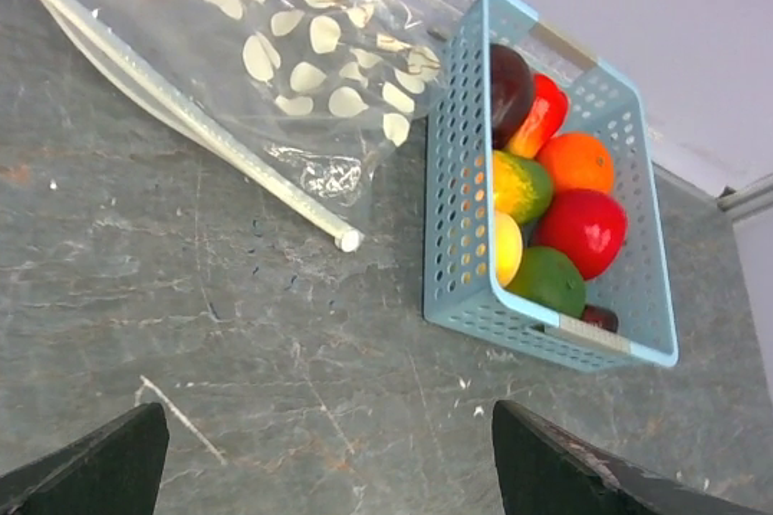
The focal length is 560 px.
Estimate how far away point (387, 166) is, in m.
0.461
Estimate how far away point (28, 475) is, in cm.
9.7
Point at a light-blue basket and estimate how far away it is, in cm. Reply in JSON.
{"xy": [467, 301], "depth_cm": 38.7}
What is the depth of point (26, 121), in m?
0.322
